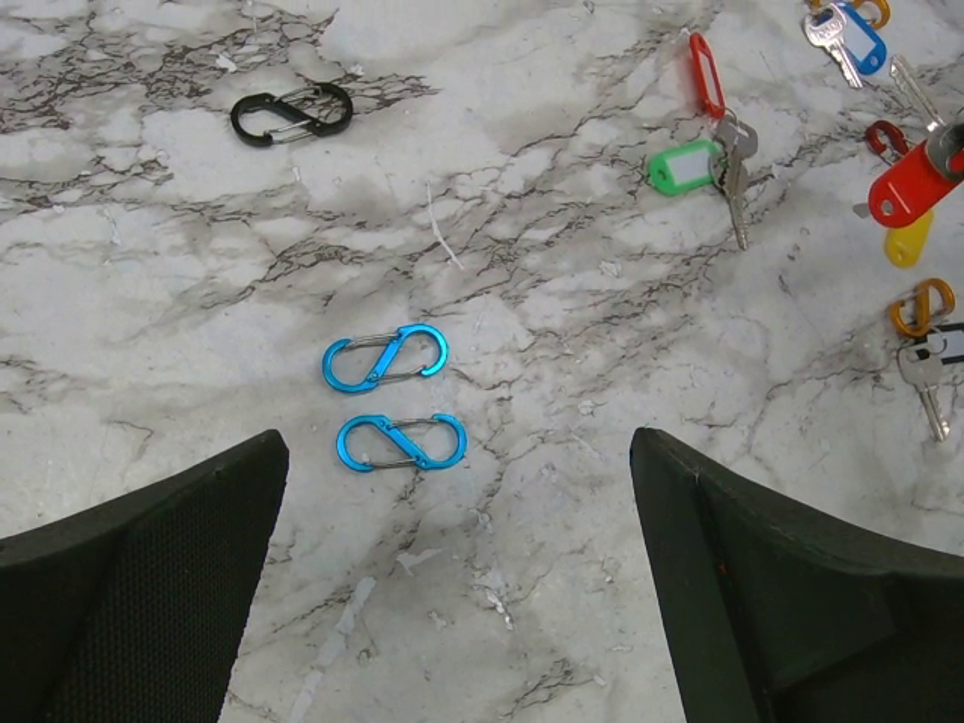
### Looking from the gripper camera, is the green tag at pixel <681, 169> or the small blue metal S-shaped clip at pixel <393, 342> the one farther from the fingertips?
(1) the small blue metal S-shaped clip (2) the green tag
(2)

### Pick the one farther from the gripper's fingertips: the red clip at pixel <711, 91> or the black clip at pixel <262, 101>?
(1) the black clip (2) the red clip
(2)

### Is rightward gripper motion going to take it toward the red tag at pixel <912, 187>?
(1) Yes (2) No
(1)

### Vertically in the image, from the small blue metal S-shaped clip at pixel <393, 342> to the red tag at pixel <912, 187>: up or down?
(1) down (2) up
(2)

